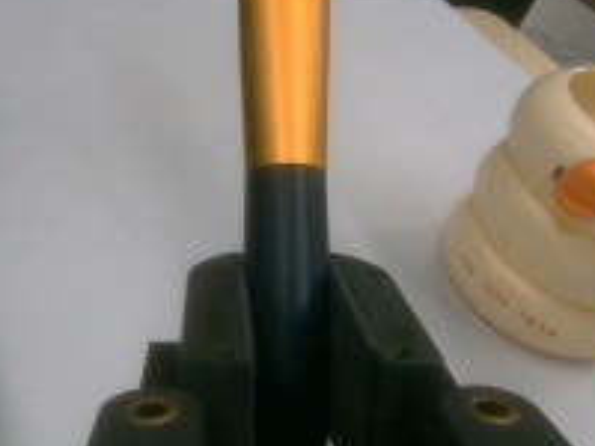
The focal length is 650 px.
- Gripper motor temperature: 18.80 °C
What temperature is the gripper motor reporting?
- The gripper motor is reporting 18.80 °C.
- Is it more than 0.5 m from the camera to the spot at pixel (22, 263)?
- no
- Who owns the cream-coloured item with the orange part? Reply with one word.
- Unknown
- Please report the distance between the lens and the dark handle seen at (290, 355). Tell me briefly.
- Its depth is about 0.091 m.
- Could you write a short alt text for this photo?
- A gripper holds a dark and gold cylindrical object upright above a pale surface, with a cream-coloured item nearby.
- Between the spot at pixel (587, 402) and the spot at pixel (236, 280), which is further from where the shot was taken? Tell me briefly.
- The spot at pixel (587, 402).
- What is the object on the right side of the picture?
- A cream-coloured, rounded, stacked-looking ornament or container
